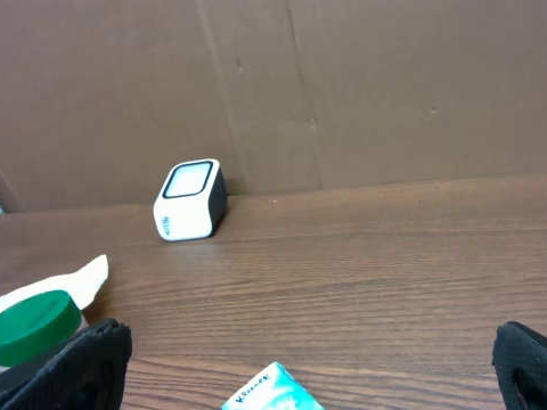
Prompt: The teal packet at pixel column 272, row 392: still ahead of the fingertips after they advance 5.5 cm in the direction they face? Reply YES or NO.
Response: YES

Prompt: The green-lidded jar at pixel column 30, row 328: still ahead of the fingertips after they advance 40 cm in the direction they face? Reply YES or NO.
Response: NO

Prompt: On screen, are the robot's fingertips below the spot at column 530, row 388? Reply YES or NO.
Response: NO

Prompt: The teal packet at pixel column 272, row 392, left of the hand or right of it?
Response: left

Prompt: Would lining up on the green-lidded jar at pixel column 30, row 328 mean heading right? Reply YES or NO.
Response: NO

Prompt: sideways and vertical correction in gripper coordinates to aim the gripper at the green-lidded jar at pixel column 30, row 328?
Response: left by 23.3 cm and down by 14.3 cm

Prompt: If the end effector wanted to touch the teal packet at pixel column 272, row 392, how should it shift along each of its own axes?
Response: left by 3.4 cm, down by 16.2 cm and forward by 11.2 cm

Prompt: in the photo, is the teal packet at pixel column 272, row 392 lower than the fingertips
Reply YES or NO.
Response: YES

